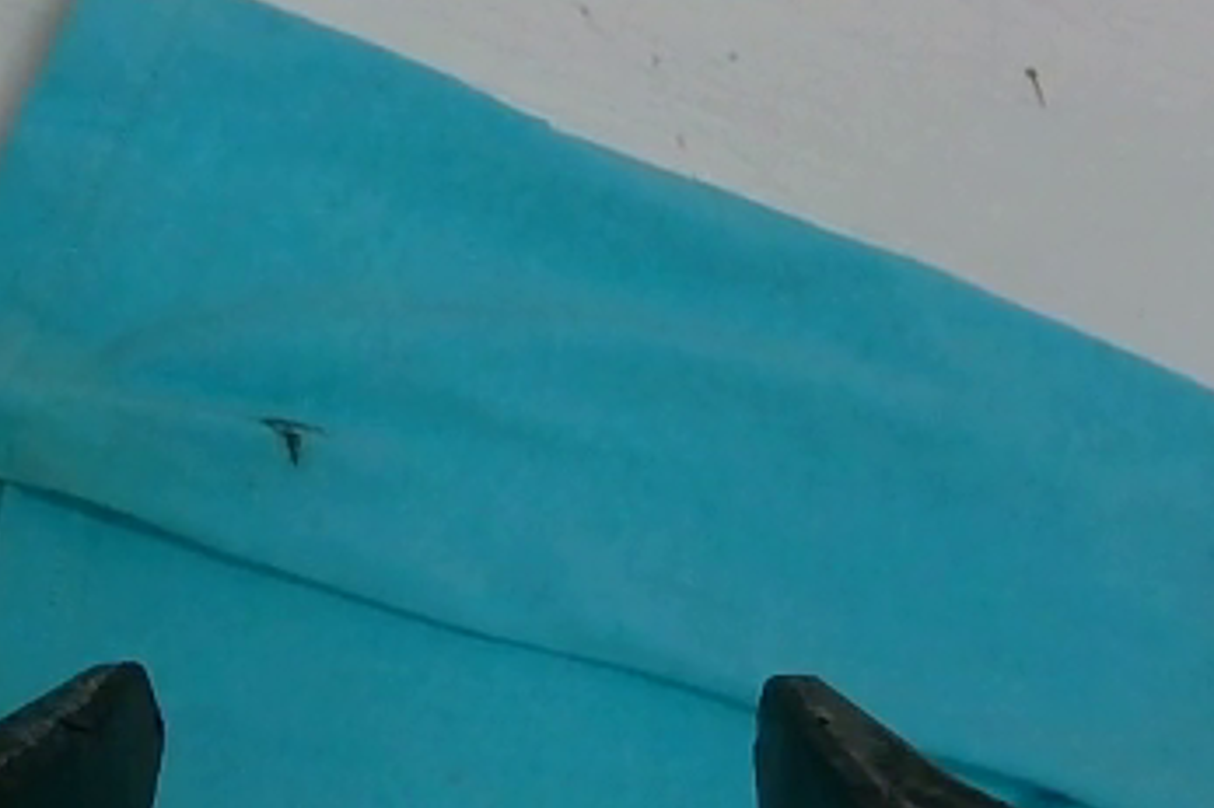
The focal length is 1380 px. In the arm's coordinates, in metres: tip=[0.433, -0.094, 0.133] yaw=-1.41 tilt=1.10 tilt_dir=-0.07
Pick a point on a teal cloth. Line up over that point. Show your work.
Teal cloth: at (467, 445)
Where the gripper would land: (222, 733)
Error right in the image ≈ 0.046 m
Error up in the image ≈ 0.057 m
Image right, in the arm's axes = (cos(yaw), sin(yaw)) = (cos(-1.41), sin(-1.41)) = (0.160, -0.987)
Image up, in the arm's axes = (-sin(yaw), cos(yaw)) = (0.987, 0.160)
Move = error right * image right + error up * image up = 0.046 * (0.160, -0.987) + 0.057 * (0.987, 0.160) = (0.064, -0.036) m
Target = tip + move = (0.433, -0.094) + (0.064, -0.036) = (0.497, -0.130) m
Distance to move = sqrt(0.064^2 + (-0.036)^2) = 0.073 m
Already lined up (within 0.02 m)? 0.073 >= 0.02, so no
